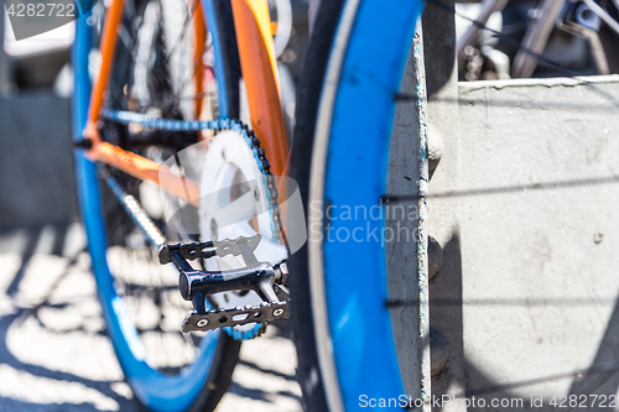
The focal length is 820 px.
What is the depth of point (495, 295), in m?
0.780
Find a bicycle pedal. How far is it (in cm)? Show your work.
Position in the image: (235, 317)
Edge pixels: (182, 326), (287, 309)
Apparent size = √((287 − 182)² + (326 − 309)²) = 106 px
True size ≈ 8.5 cm
Depth = focal length × true size ÷ apparent size = 820 × 8.5 ÷ 106 = 65.8 cm
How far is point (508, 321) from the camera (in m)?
0.784
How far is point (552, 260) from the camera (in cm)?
78.8
